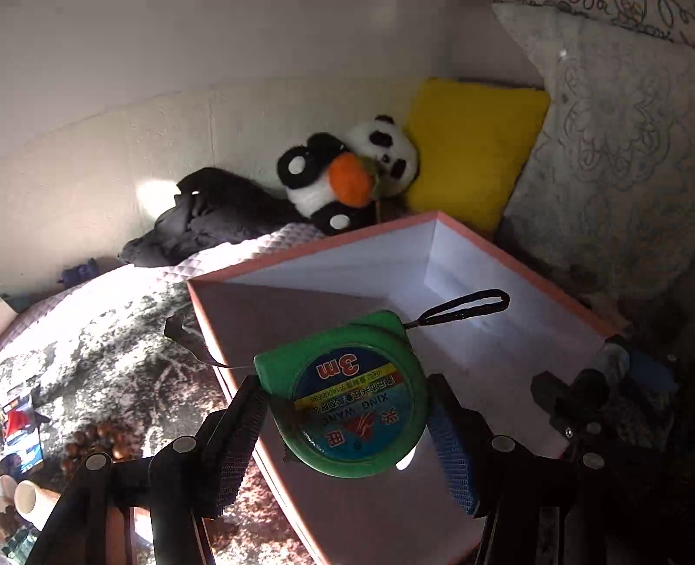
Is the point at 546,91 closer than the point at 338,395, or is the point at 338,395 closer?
the point at 338,395

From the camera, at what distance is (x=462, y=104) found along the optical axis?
564 millimetres

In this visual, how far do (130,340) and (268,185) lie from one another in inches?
17.91

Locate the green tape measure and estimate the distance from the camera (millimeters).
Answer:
(347, 391), 97 millimeters

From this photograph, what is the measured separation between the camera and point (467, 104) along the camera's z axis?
55.5cm

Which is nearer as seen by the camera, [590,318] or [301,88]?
[590,318]

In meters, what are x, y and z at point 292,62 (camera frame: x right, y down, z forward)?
(-0.115, -0.479, 0.524)

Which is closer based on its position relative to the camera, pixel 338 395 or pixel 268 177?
pixel 338 395

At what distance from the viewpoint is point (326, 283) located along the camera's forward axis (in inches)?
14.23

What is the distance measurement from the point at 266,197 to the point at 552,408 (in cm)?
61.4

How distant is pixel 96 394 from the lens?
0.278m

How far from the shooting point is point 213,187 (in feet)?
1.844

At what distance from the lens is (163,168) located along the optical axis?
0.518 m

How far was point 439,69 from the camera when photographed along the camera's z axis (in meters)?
0.678

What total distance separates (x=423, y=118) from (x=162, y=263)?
644 millimetres

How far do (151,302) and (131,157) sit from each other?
0.310 meters

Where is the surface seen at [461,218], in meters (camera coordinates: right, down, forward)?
(0.223, -0.143, 0.576)

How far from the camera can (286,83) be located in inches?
21.52

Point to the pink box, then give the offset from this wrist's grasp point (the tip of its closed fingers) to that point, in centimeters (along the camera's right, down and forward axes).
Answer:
[499, 257], offset (18.2, -7.6, 21.3)
